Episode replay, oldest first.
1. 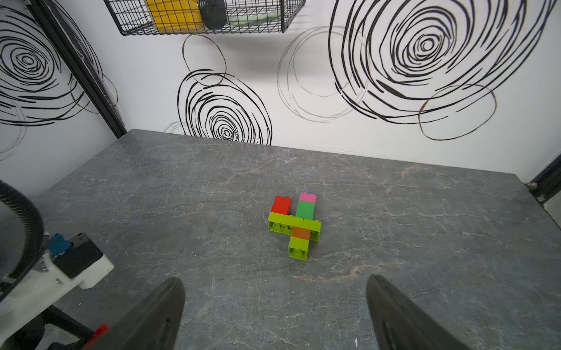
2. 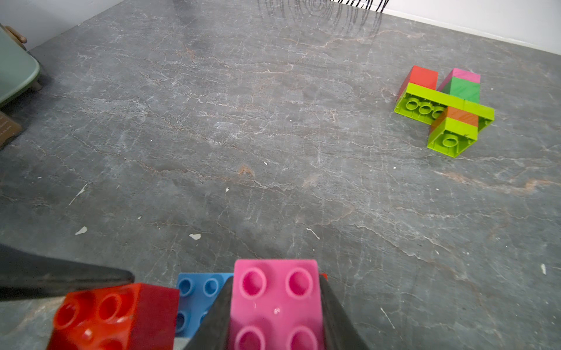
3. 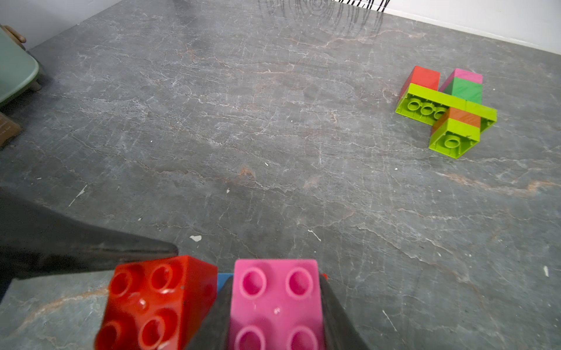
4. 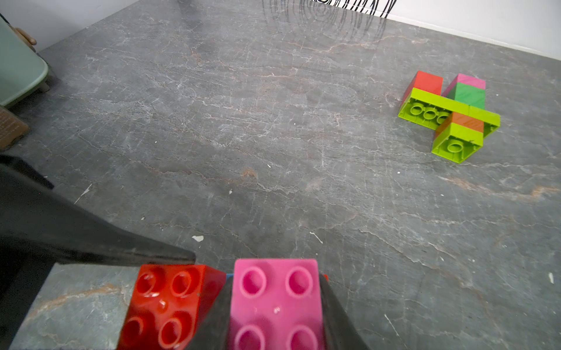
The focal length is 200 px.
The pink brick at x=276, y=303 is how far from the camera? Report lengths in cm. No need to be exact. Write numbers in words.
Seven centimetres.

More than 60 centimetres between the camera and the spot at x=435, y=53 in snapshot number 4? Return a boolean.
False

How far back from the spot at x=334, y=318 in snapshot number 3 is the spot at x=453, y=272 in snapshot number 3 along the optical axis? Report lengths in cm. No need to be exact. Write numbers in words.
Eleven centimetres.

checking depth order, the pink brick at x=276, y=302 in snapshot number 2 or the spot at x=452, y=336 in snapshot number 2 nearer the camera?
The pink brick at x=276, y=302 in snapshot number 2.

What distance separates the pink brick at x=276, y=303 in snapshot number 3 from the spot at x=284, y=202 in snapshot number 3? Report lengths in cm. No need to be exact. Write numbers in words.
Fourteen centimetres.

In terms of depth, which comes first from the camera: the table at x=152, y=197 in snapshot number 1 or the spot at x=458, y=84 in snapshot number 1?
The spot at x=458, y=84 in snapshot number 1.

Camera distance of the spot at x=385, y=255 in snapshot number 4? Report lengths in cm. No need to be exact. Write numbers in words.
Eighteen centimetres.

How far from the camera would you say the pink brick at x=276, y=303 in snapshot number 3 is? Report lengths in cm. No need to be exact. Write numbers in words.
Seven centimetres.

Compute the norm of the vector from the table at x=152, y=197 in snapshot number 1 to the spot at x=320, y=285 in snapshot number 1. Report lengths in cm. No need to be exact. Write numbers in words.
Forty-two centimetres.

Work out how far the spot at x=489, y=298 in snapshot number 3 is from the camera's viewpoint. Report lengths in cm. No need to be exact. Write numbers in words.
Seventeen centimetres.

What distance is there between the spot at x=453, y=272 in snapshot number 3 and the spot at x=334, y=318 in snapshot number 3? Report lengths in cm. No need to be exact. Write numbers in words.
Eighteen centimetres.

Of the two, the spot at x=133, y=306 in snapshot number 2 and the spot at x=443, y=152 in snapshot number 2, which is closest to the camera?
The spot at x=133, y=306 in snapshot number 2.

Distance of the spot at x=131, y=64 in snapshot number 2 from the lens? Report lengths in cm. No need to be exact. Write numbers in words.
Thirty-three centimetres.

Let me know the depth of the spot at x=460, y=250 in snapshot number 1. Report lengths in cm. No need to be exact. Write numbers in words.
Thirty-three centimetres.

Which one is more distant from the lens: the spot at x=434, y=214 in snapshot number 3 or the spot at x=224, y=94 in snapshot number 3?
The spot at x=224, y=94 in snapshot number 3.

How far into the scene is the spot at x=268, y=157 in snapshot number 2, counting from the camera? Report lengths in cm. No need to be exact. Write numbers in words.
Twenty-four centimetres.

